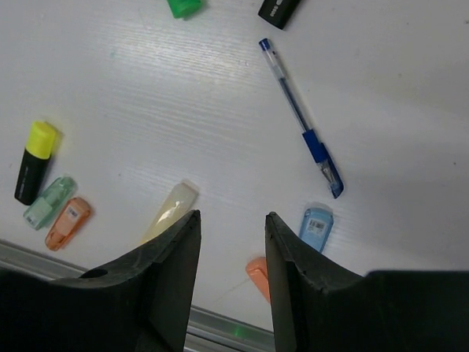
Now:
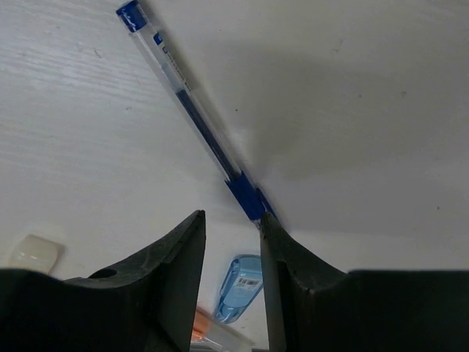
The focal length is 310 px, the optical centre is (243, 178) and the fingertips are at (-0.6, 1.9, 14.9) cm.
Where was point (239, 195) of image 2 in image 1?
[310, 143]
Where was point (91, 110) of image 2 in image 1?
[237, 94]
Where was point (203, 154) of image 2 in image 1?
[290, 118]
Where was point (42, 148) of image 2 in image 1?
[208, 117]
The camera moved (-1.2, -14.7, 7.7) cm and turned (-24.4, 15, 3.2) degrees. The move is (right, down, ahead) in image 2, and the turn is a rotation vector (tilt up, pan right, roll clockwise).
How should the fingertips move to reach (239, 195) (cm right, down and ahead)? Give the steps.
Same point in image 1: (310, 143)
Lens distortion: small
Without the rotation = (310, 143) rotated by (24.4, -15, -3.2) degrees = (224, -7)
Parallax in y = -7 - 195 = -202 px
Pixels from centre = -7 - 178 = -185 px
Depth = (focal length · move down - pixels from centre · move ahead) / parallax = (310 · (-14.7) - (-185) · 7.7) / (-202) = (-4557 - (-1424.5)) / (-202) = -3132.5 / (-202) = 15.5 cm
Right of the camera = (x - centre x) · depth / focal length = (239 - 243) · 15.5 / 310 = -0.2 cm
Down from the camera = (y - centre y) · depth / focal length = (195 - 178) · 15.5 / 310 = 0.8 cm
Offset = (right, down, depth) - fingertips = (-0.2, 0.8, 15.5) - (-0.6, 1.9, 14.9) = (0.4, -1.1, 0.6) cm
Between the fingers? maybe
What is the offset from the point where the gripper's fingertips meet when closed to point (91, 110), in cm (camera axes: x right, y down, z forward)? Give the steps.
Same point in image 1: (237, 94)
Lens distortion: small
Without the rotation = (237, 94) rotated by (24.4, -15, -3.2) degrees = (128, -85)
Parallax in y = -85 - 110 = -195 px
Pixels from centre = -85 - 178 = -263 px
Depth = (focal length · move down - pixels from centre · move ahead) / parallax = (310 · (-14.7) - (-263) · 7.7) / (-195) = (-4557 - (-2025.1)) / (-195) = -2531.9 / (-195) = 13.0 cm
Right of the camera = (x - centre x) · depth / focal length = (91 - 243) · 13.0 / 310 = -6.4 cm
Down from the camera = (y - centre y) · depth / focal length = (110 - 178) · 13.0 / 310 = -2.9 cm
Offset = (right, down, depth) - fingertips = (-6.4, -2.9, 13.0) - (-0.6, 1.9, 14.9) = (-5.8, -4.8, -1.9) cm
Between the fingers? no
